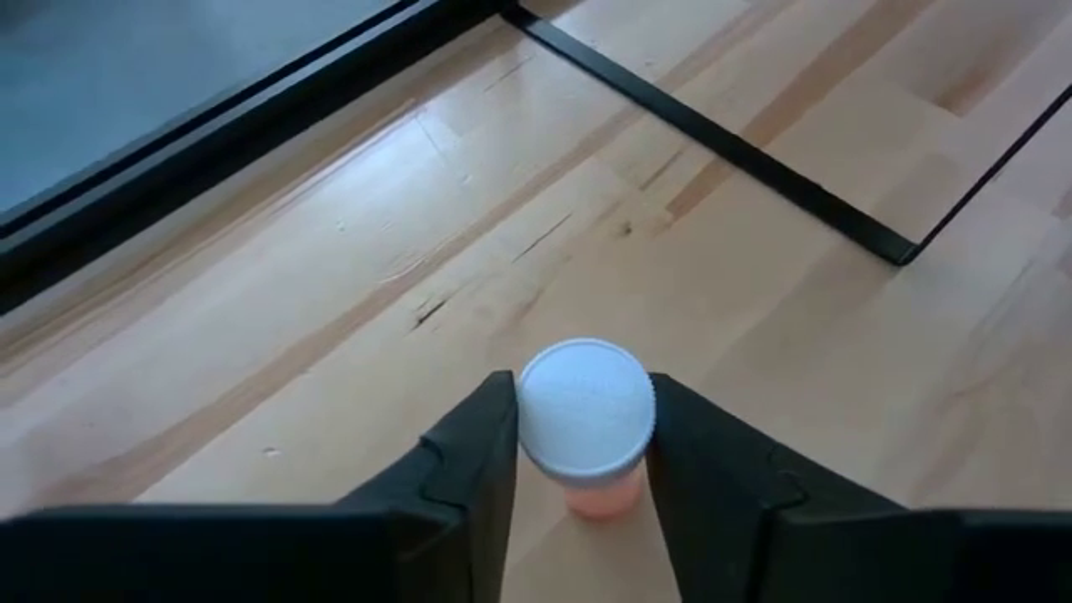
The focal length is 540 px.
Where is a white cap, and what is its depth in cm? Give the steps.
Position in the image: (587, 392)
Endpoints: (586, 339), (586, 484)
Apparent size = 484 - 339 = 145 px
Actual size ≈ 2.5 cm
Depth = focal length × actual size / apparent size = 540 × 2.5 / 145 = 9.3 cm
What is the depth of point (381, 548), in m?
0.034
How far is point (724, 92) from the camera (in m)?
0.216
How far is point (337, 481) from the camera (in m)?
0.153
